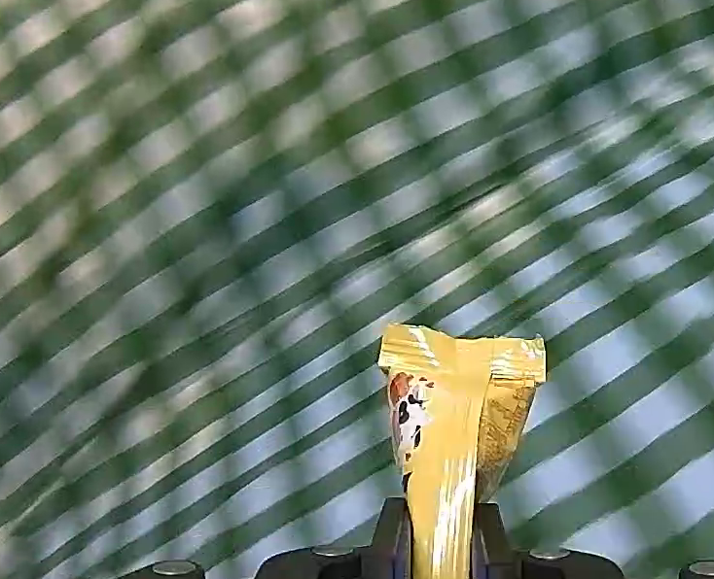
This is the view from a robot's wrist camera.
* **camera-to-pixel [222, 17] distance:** 0.57 metres
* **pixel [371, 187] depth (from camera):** 0.60 metres
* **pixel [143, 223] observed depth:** 0.59 metres
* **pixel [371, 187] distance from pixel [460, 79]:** 0.12 metres
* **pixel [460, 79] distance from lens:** 0.58 metres
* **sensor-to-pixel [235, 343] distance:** 0.61 metres
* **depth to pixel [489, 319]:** 0.49 metres
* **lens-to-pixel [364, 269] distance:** 0.60 metres
